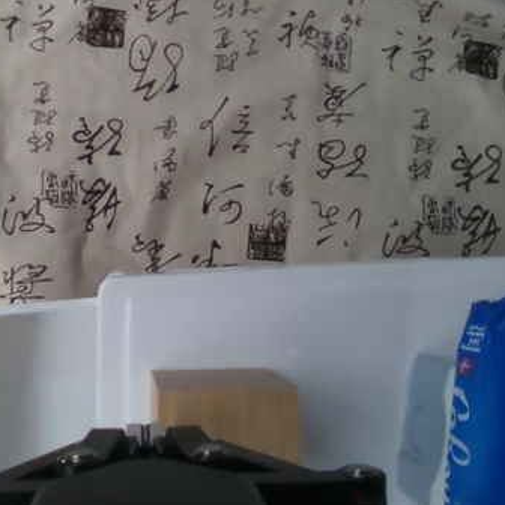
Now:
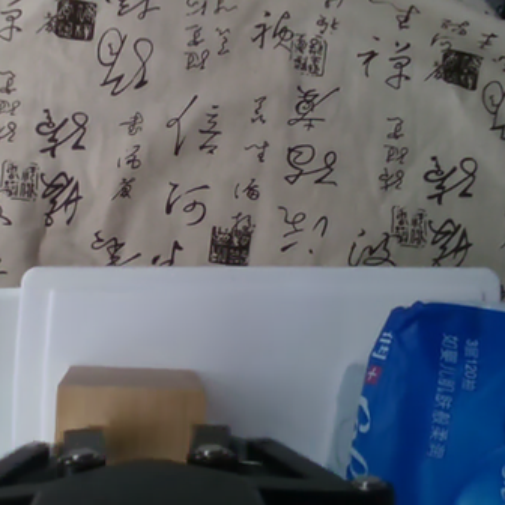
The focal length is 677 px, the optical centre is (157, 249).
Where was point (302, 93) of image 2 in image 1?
[330, 90]
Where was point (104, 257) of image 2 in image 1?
[145, 259]
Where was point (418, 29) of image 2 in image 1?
[439, 22]
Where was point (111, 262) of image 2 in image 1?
[152, 263]
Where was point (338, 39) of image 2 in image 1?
[363, 36]
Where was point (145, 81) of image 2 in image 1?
[176, 85]
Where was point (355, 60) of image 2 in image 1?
[380, 55]
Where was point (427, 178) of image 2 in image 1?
[454, 166]
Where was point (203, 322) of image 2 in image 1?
[275, 321]
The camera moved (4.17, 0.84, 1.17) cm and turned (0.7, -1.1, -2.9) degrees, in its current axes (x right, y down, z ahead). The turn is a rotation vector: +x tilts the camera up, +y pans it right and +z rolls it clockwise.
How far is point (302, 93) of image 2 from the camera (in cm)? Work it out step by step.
Same point in image 1: (330, 90)
Lens distortion: small
Without the rotation = (330, 90) rotated by (-0.7, 1.1, 2.9) degrees = (351, 107)
Disparity in x = 351 - 302 = 49 px
Pixels from centre = 351 - 157 = 194 px
Depth = (focal length * move right - pixels from centre * move ahead) / disparity = (677 * 4.17 - 194 * 1.17) / 49 = (2823.09 - 226.98) / 49 = 2596.11 / 49 = 53.0 cm
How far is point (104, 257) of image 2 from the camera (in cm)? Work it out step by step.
Same point in image 1: (145, 259)
Lens distortion: small
Without the rotation = (145, 259) rotated by (-0.7, 1.1, 2.9) degrees = (157, 267)
Disparity in x = 157 - 104 = 53 px
Pixels from centre = 157 - 157 = 0 px
Depth = (focal length * move right - pixels from centre * move ahead) / disparity = (677 * 4.17 - 0 * 1.17) / 53 = (2823.09 - 0) / 53 = 2823.09 / 53 = 53.3 cm
